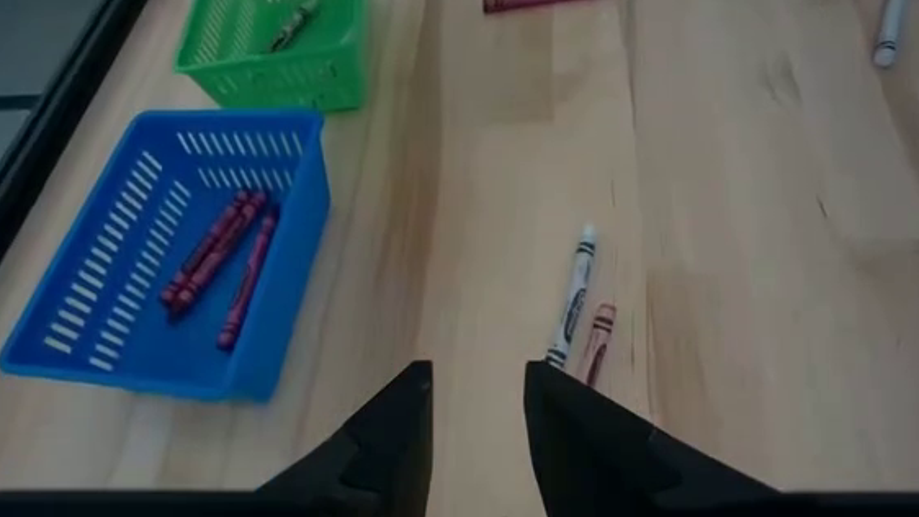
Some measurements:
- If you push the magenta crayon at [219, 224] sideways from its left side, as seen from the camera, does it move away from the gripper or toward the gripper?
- toward the gripper
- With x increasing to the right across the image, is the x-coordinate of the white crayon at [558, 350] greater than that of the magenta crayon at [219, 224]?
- yes
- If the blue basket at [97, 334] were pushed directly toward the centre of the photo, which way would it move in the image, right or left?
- right
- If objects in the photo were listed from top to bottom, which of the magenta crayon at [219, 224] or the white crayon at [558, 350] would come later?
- the white crayon
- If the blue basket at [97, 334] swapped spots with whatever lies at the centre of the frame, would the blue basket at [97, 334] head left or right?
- right
